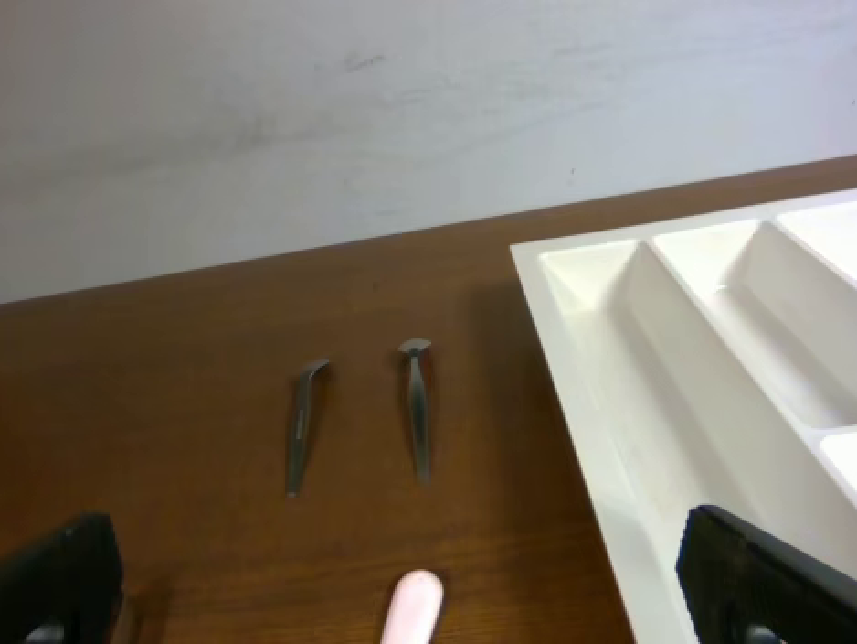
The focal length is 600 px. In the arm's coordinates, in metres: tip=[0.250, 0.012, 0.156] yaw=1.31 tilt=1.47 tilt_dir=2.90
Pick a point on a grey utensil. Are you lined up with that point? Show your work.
Grey utensil: at (302, 412)
Spot straight below the gripper: below the picture
Gap right in the picture ≈ -0.097 m
Gap up in the picture ≈ 0.241 m
Picture right, in the arm's axes = (cos(yaw), sin(yaw)) = (cos(1.31), sin(1.31)) = (0.258, 0.966)
Picture up, in the arm's axes = (-sin(yaw), cos(yaw)) = (-0.966, 0.258)
Move = gap right × picture right + gap up × picture up = -0.097 × (0.258, 0.966) + 0.241 × (-0.966, 0.258) = (-0.258, -0.032) m
New position = tip + move = (0.250, 0.012) + (-0.258, -0.032) = (-0.008, -0.020) m
Distance to move = √((-0.258)² + (-0.032)²) = 0.260 m
Lined up (within 0.02 m)? 0.260 ≥ 0.02, so no
